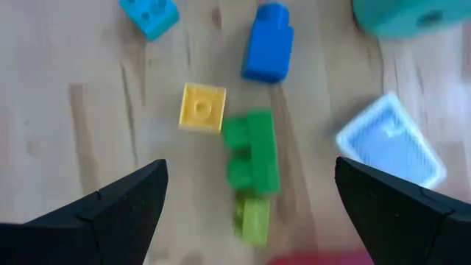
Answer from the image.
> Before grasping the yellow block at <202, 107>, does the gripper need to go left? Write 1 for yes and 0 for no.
1
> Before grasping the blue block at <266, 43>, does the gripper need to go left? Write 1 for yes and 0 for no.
0
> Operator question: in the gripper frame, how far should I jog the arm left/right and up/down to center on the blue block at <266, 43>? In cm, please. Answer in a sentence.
Move the gripper 1.3 cm to the right and 5.4 cm up.
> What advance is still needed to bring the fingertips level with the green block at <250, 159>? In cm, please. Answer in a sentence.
Looking down the gripper's axis, the fingertips are behind the green block at <250, 159> by 6.8 cm.
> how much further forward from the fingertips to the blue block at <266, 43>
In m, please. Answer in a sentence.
Ignoring sideways offset, the blue block at <266, 43> is ahead of the fingertips along the gripper's pointing direction by 0.094 m.
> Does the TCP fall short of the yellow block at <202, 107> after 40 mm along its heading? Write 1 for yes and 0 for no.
1
